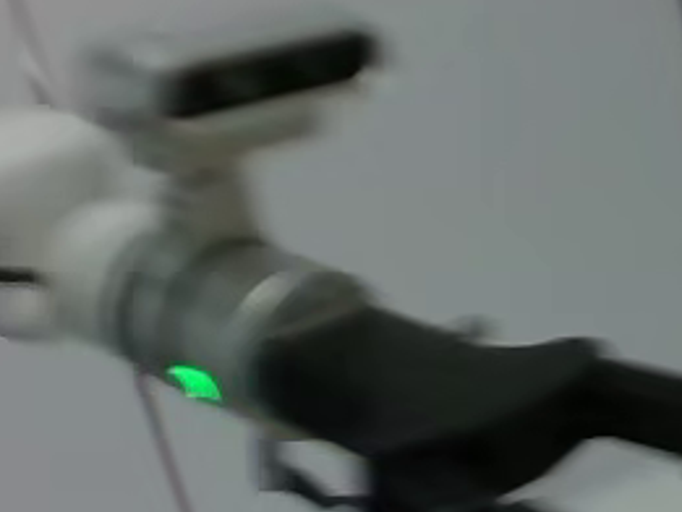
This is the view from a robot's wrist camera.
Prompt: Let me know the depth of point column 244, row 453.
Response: 0.96 metres

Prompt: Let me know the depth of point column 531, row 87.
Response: 0.99 metres

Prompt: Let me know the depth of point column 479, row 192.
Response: 0.99 metres

